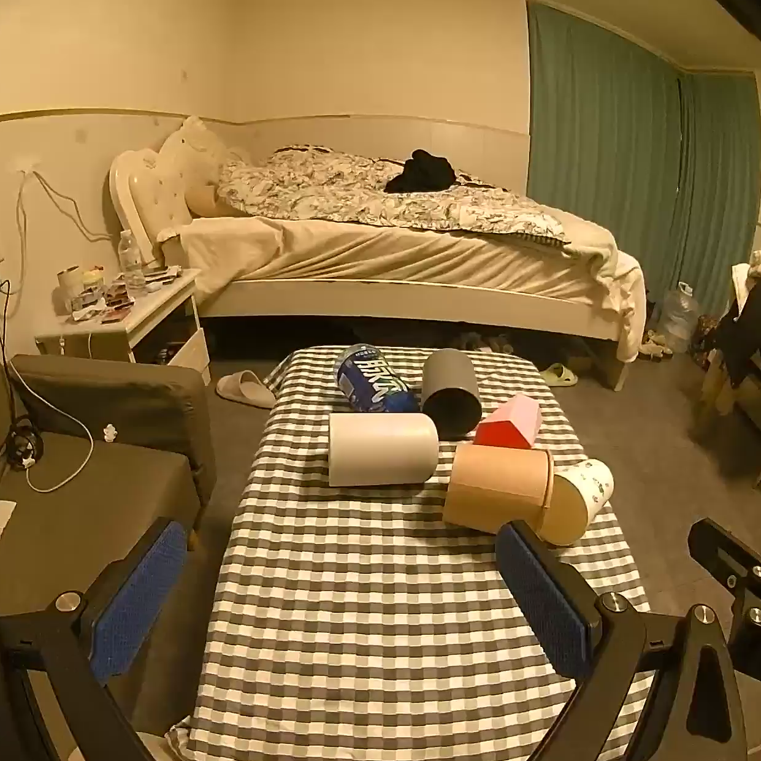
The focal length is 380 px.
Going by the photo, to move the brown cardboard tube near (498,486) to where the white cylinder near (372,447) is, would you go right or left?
Left

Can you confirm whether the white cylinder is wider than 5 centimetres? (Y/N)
Y

